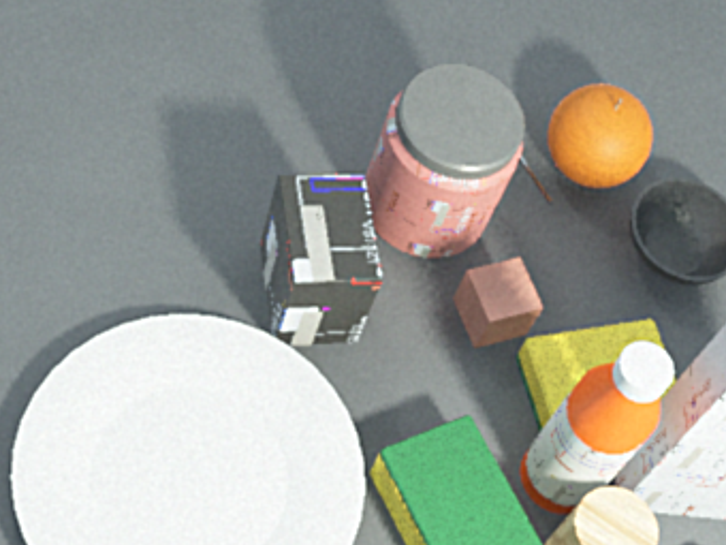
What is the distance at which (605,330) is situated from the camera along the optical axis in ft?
3.338

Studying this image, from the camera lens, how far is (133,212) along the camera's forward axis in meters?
1.023

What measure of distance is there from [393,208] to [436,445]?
0.163 m

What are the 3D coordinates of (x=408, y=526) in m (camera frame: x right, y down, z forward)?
(0.027, 0.152, 0.932)

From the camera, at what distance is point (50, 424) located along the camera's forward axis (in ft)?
3.043

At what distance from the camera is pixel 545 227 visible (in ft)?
3.546

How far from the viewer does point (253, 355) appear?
0.976 metres

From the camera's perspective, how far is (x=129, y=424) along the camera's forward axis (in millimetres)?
947

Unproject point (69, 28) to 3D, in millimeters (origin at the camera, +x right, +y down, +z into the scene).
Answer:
(-203, -168, 1085)

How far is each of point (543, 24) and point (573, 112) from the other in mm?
132

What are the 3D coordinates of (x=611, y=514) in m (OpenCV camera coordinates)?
(0.144, 0.140, 0.907)

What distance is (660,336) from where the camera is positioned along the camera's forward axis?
3.463 ft

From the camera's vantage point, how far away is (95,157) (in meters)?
1.038

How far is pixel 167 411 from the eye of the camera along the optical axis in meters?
0.956
